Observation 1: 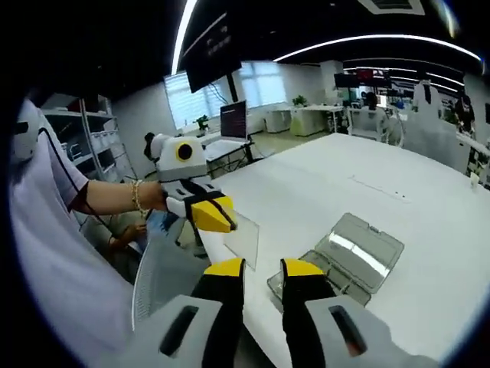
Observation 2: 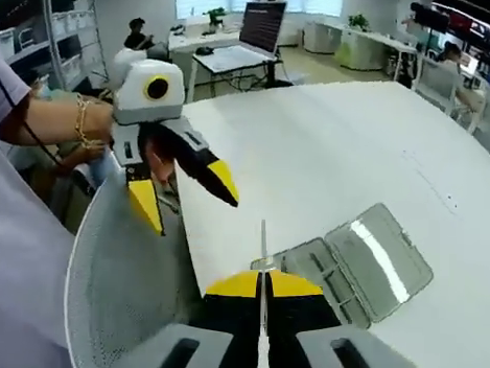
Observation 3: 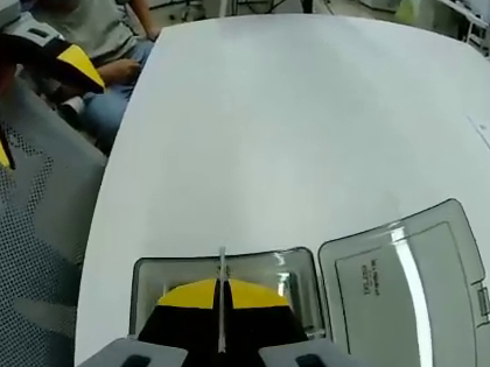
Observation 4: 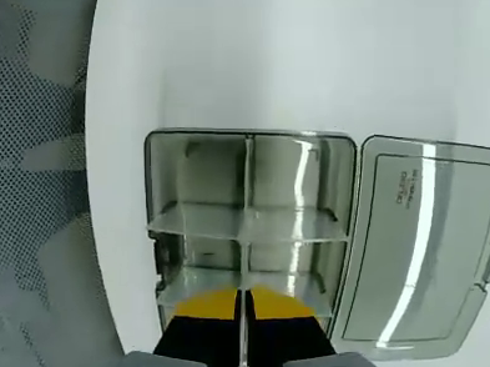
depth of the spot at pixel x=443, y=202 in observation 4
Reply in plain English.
0.13 m.

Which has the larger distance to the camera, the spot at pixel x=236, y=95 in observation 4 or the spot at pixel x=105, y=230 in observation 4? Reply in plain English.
That would be the spot at pixel x=105, y=230 in observation 4.

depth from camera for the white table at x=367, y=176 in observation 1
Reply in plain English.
0.56 m, roughly.

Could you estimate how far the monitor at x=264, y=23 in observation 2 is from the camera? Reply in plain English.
The camera is 0.73 m from the monitor at x=264, y=23 in observation 2.

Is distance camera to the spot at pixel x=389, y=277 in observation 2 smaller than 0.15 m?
no

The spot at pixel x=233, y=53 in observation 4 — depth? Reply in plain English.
Depth: 0.17 m.

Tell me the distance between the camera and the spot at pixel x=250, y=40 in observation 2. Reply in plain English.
Maybe 0.84 m.

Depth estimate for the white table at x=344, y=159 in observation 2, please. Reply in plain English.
About 0.50 m.

